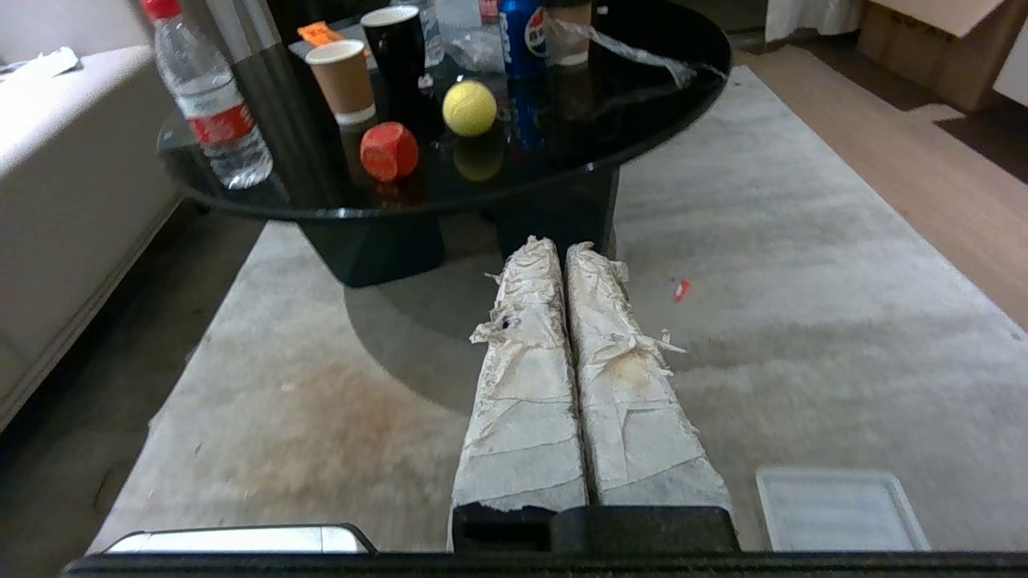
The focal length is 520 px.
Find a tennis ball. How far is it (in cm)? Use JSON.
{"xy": [469, 103], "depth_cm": 62.9}
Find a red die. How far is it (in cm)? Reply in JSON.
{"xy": [387, 143], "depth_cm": 58.1}
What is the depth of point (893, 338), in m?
0.878
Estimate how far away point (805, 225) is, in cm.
112.2
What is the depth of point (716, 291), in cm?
101.0
